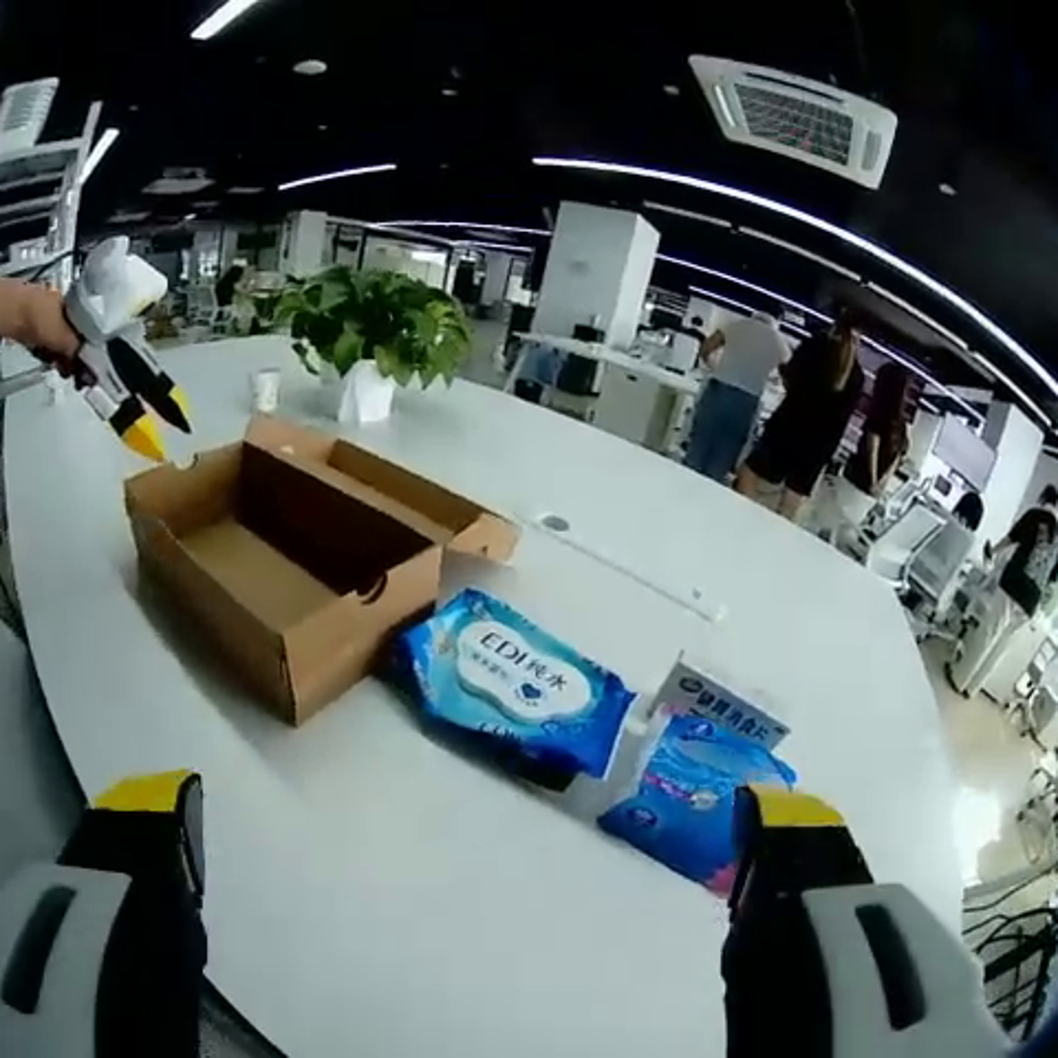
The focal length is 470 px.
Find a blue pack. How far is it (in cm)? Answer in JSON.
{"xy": [481, 666], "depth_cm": 33.4}
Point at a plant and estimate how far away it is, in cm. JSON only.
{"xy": [344, 314], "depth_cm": 66.6}
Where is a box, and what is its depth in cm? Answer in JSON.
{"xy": [300, 545], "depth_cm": 45.6}
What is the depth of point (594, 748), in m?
0.279
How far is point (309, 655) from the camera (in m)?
0.275
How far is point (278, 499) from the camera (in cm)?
45.8
